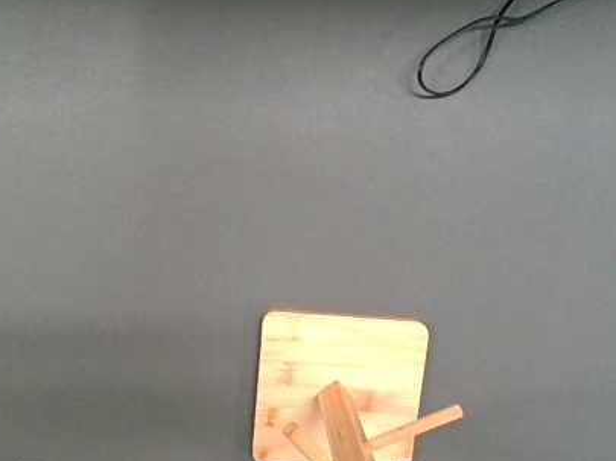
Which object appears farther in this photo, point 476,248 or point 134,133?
point 476,248

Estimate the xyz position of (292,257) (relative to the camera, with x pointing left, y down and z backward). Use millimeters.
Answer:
(16, 27, -564)

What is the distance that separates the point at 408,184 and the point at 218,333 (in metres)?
0.230

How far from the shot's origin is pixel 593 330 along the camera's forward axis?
0.596m

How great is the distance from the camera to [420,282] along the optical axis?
0.577m

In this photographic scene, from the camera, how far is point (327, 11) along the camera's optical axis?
54.5 centimetres

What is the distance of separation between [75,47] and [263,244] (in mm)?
249

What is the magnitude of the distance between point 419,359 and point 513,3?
334 mm

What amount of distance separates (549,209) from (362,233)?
17.7 centimetres

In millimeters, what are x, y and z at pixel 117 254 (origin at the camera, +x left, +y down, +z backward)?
(182, 23, -549)

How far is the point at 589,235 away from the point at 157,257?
41.1cm

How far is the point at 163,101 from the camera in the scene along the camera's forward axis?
540 millimetres

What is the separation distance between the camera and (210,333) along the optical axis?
0.564m

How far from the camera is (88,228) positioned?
0.545 meters

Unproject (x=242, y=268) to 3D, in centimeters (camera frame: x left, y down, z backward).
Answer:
(6.3, 3.7, -56.1)

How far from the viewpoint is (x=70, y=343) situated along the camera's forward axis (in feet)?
1.816

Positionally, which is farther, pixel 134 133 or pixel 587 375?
pixel 587 375

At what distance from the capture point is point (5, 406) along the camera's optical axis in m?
0.554

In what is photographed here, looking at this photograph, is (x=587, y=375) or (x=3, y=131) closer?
(x=3, y=131)

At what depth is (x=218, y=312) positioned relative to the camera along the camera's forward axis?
0.563 metres

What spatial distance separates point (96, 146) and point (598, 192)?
0.471 metres
